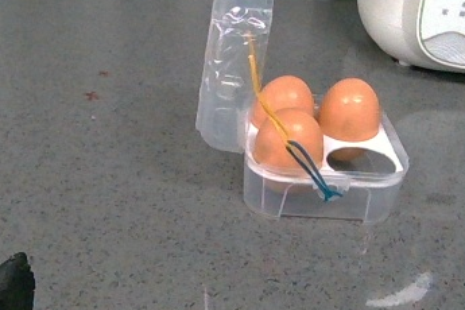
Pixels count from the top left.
The gap from the gripper tips to the egg seen at column 287, row 92 is around 258 millimetres.
